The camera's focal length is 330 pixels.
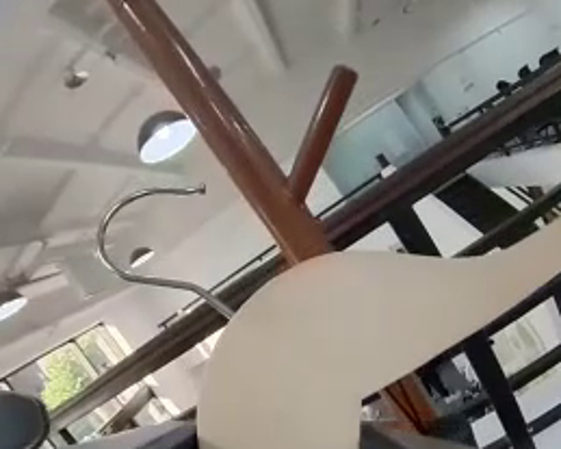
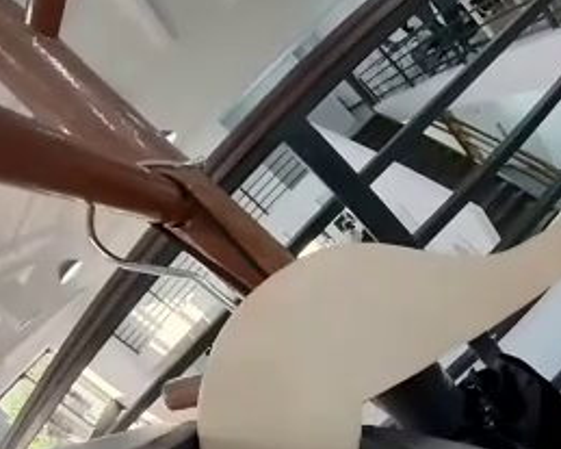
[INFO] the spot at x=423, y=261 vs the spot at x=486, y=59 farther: The spot at x=486, y=59
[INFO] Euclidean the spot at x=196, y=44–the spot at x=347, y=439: 6.39 m
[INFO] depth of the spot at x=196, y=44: 5.39 m
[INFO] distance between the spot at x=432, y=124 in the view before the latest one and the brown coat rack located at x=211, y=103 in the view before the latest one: 6.78 m
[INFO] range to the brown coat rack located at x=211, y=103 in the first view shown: 0.23 m
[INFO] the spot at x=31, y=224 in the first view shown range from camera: 4.15 m
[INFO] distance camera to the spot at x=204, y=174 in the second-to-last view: 6.30 m
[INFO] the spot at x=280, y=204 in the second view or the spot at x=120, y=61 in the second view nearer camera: The spot at x=120, y=61 in the second view
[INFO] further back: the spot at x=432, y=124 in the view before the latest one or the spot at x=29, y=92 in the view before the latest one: The spot at x=432, y=124 in the view before the latest one
